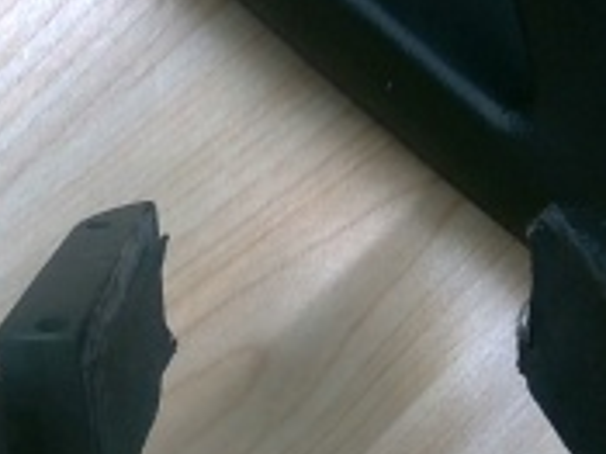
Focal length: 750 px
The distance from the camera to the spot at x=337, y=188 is 132 millimeters.
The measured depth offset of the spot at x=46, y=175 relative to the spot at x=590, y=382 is 43 millimeters.
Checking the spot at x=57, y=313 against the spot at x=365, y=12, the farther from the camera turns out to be the spot at x=365, y=12.
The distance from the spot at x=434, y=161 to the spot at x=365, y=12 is 27 millimeters.
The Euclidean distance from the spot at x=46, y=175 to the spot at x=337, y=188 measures 50 millimeters.
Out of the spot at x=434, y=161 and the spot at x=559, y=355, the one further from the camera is the spot at x=434, y=161.
